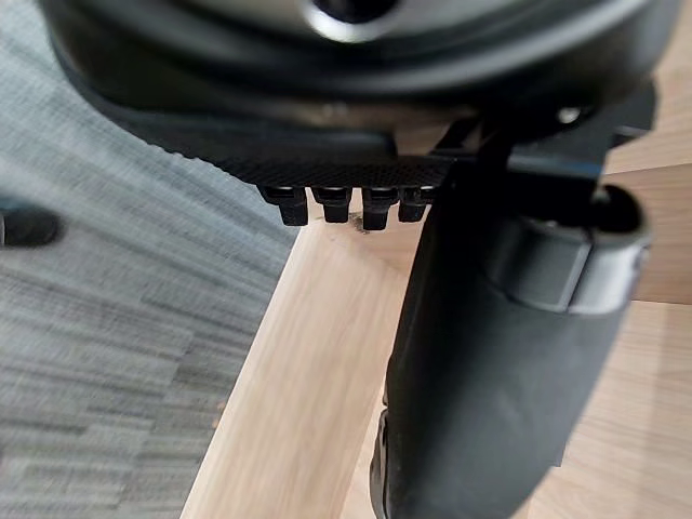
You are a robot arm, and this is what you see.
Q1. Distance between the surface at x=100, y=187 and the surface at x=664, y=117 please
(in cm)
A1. 67.5 centimetres or so.

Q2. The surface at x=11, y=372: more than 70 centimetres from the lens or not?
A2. Nope.

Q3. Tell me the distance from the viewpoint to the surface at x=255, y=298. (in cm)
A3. It's roughly 65.2 centimetres from the lens.

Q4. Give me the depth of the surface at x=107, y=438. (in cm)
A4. Approximately 50.8 centimetres.

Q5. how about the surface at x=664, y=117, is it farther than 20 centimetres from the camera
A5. Yep.

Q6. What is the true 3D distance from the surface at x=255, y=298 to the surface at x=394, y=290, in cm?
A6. approx 31.4 centimetres

